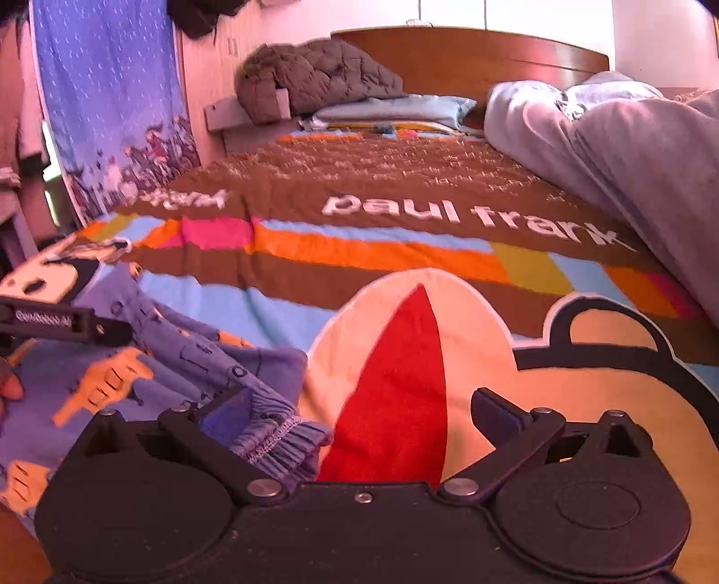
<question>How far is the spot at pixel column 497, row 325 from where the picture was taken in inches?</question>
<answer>About 8.7 inches.</answer>
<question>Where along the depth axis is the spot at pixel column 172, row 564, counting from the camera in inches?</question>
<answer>About 1.3 inches.</answer>
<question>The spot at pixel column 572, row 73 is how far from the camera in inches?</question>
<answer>About 44.1 inches.</answer>
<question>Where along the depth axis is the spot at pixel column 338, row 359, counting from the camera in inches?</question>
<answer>About 8.0 inches.</answer>
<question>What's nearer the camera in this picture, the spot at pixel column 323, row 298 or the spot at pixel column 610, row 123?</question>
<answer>The spot at pixel column 323, row 298.</answer>
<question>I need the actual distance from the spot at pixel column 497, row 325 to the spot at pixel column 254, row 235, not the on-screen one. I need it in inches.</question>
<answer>About 11.0 inches.</answer>
